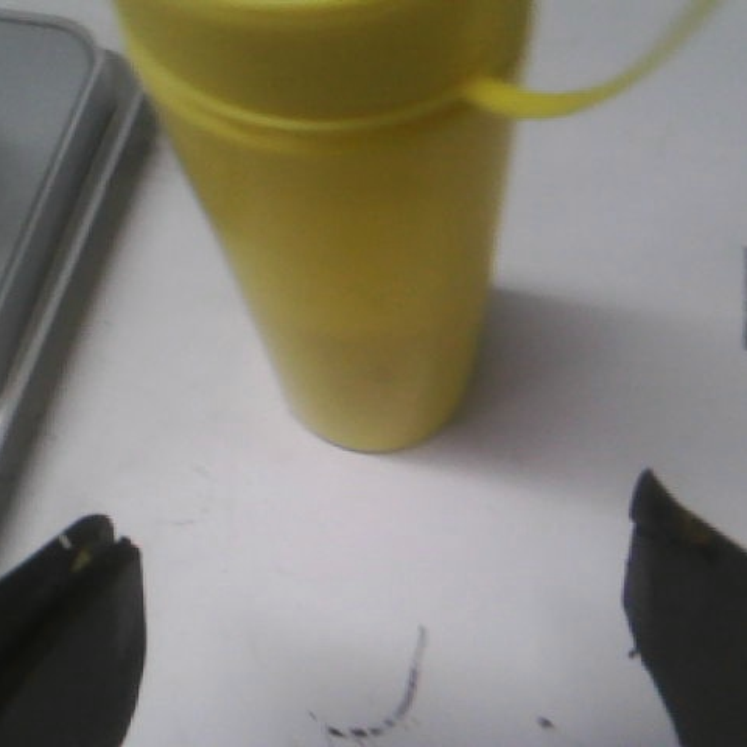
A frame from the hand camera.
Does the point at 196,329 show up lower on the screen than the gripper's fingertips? no
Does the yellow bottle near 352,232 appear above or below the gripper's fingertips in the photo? above
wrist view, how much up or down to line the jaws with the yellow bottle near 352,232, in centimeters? up by 4.7
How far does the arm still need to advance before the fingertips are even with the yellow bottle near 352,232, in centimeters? 2.0
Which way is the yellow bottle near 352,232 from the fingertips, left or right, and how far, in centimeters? left by 0.5
